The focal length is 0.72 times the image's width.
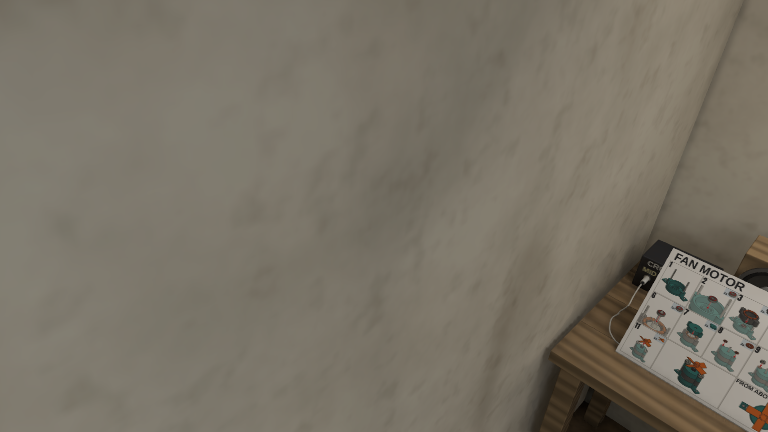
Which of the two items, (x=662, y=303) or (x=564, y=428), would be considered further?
(x=564, y=428)

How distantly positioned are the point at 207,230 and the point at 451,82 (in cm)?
32.6

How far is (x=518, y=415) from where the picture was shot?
1575 mm

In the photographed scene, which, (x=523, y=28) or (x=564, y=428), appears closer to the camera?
(x=523, y=28)

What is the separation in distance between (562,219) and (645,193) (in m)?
0.553

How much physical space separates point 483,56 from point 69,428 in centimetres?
56.2

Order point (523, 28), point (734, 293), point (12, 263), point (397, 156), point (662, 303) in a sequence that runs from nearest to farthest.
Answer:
point (12, 263), point (397, 156), point (523, 28), point (734, 293), point (662, 303)

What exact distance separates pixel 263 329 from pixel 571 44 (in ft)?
1.948

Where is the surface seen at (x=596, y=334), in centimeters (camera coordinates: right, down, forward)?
(57.0, 31.8, 149.5)

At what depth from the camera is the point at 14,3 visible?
305 millimetres

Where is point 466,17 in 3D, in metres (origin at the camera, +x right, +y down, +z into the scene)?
(0.090, -0.216, 0.606)

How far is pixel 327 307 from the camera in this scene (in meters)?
0.651

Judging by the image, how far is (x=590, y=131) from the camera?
1.026 metres

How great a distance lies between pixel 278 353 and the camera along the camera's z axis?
24.42 inches

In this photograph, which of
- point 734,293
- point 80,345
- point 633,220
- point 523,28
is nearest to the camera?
point 80,345

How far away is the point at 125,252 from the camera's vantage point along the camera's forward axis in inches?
16.65

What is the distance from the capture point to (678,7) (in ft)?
3.555

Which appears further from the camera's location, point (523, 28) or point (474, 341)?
point (474, 341)

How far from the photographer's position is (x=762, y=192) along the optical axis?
60.87 inches

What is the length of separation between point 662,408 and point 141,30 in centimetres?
137.0

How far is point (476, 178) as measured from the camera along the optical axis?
30.78 inches

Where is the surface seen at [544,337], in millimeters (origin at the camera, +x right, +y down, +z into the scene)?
(408, 309, 1416)

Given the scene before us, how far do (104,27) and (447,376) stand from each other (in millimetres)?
855
